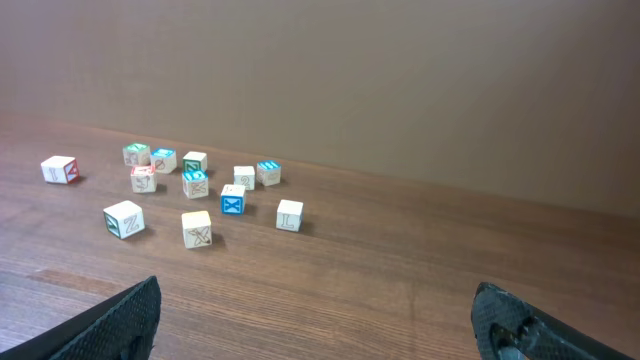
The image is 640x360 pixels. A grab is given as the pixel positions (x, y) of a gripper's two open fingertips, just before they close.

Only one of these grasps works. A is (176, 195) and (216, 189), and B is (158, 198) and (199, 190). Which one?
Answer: A

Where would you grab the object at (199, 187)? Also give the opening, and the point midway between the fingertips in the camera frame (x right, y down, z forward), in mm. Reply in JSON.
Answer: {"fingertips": [[174, 194], [211, 183]], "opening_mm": 59, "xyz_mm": [-184, 14, 483]}

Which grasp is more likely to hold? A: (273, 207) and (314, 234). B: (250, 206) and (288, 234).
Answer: A

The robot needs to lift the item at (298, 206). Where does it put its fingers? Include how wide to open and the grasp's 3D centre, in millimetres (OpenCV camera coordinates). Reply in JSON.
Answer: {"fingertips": [[268, 219], [309, 224]], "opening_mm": 56, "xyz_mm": [-37, 58, 435]}

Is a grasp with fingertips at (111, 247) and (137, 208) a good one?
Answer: Yes

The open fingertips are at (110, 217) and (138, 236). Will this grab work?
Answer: Yes

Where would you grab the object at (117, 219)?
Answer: [[106, 234], [145, 219]]

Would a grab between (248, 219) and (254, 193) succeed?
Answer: No

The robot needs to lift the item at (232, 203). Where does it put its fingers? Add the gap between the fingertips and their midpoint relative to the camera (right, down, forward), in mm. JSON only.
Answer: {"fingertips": [[215, 202], [252, 205]], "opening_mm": 52, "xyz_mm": [-117, 36, 459]}

